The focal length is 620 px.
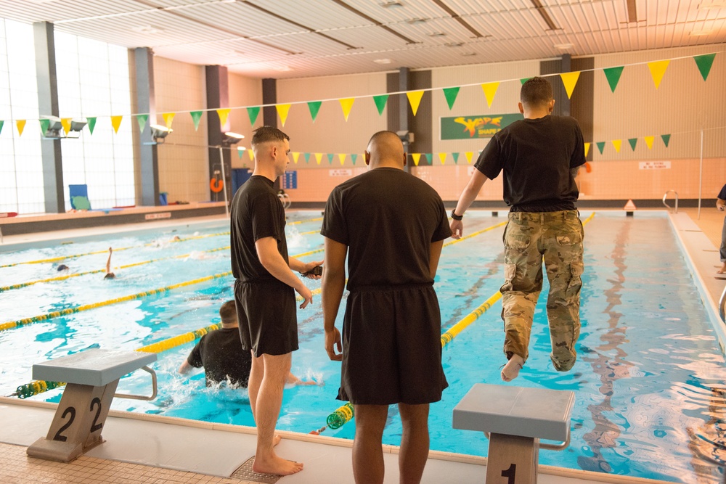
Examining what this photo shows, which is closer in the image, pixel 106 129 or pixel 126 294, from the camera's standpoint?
pixel 126 294

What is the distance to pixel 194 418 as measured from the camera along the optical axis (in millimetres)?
4539

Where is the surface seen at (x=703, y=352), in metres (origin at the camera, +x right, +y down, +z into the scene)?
(3.11, 1.01, 5.68)

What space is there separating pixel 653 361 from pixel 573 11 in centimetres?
1183

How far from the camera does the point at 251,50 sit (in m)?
19.6

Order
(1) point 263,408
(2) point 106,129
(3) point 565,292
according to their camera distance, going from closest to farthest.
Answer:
(1) point 263,408, (3) point 565,292, (2) point 106,129

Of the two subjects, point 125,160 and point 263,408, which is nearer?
point 263,408

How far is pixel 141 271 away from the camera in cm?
1053

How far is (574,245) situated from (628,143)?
65.9ft

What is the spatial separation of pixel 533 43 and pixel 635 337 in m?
14.7

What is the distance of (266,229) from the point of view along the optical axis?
2826mm

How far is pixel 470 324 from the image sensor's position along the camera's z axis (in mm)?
7027

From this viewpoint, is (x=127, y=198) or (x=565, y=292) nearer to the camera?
(x=565, y=292)

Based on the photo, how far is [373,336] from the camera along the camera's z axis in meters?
2.31

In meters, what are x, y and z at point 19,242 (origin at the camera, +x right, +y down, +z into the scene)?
(-7.07, 0.00, 12.75)

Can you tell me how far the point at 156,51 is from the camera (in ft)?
64.1

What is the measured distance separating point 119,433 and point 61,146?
596 inches

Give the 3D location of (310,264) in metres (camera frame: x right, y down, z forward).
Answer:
(-0.27, 0.12, 3.21)

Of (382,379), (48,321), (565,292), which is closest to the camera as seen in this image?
(382,379)

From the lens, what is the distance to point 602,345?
6094 mm

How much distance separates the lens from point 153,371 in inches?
136

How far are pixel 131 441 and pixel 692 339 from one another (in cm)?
534

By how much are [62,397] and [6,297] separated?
6.22 m
